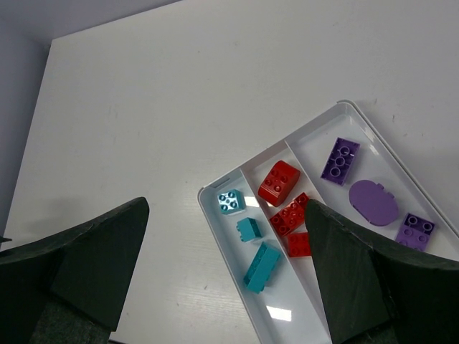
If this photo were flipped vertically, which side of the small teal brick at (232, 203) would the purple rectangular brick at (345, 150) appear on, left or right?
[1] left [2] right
2

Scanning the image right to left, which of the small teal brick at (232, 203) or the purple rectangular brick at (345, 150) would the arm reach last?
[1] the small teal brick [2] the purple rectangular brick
1

